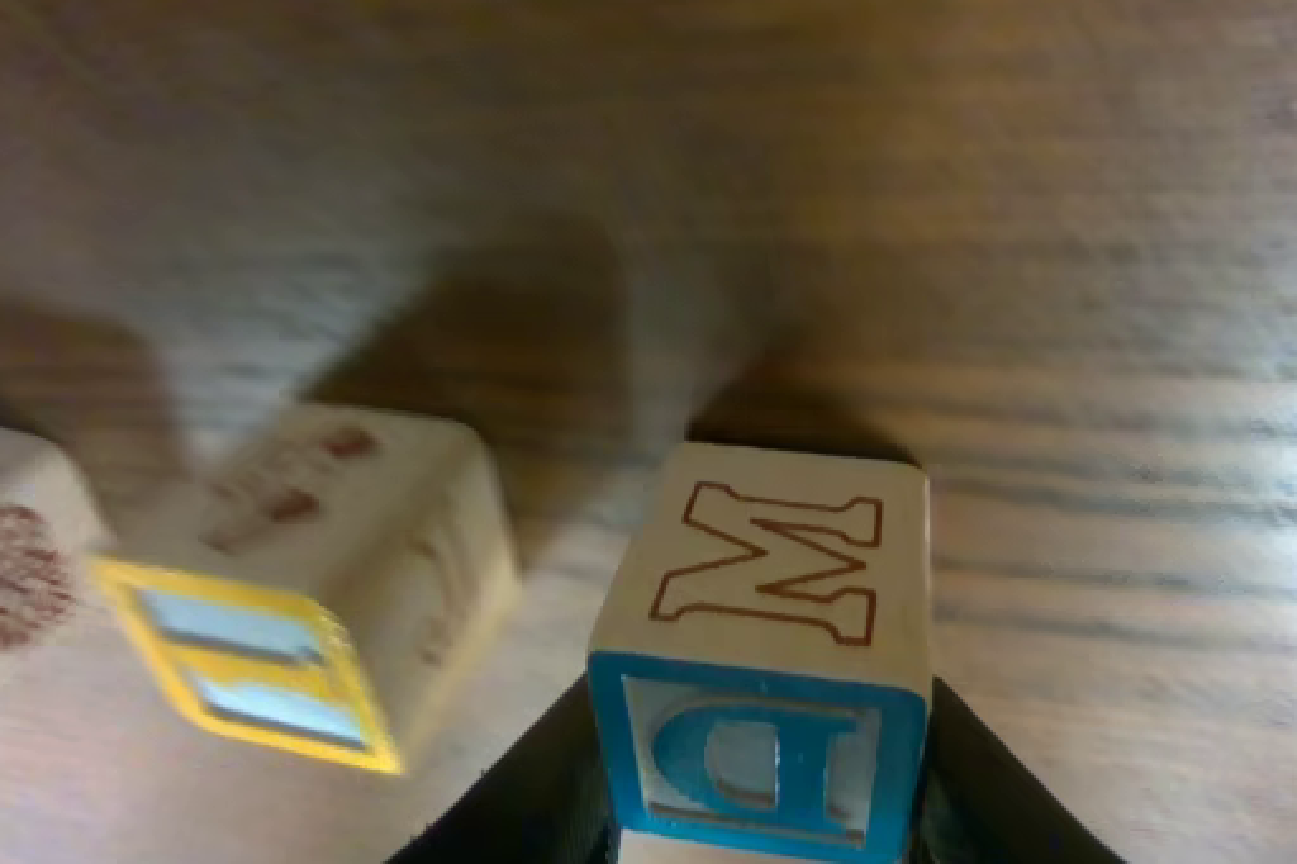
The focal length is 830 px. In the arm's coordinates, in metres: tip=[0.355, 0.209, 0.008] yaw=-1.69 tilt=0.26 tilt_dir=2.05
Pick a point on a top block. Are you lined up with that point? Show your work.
Top block: at (761, 675)
Where the gripper would land: (755, 711)
Offset right in the picture ~ 0.003 m
Offset up in the picture ~ 0.023 m
Picture right, in the arm's axes = (cos(yaw), sin(yaw)) = (cos(-1.69), sin(-1.69)) = (-0.119, -0.993)
Picture up, in the arm's axes = (-sin(yaw), cos(yaw)) = (0.993, -0.119)
Move = offset right * picture right + offset up * picture up = 0.003 * (-0.119, -0.993) + 0.023 * (0.993, -0.119) = (0.022, -0.006) m
Goal = tip + move = (0.355, 0.209) + (0.022, -0.006) = (0.377, 0.203) m
Length of the move = sqrt(0.022**2 + (-0.006)**2) = 0.023 m
Lined up (within 0.02 m)? 0.023 >= 0.02, so no
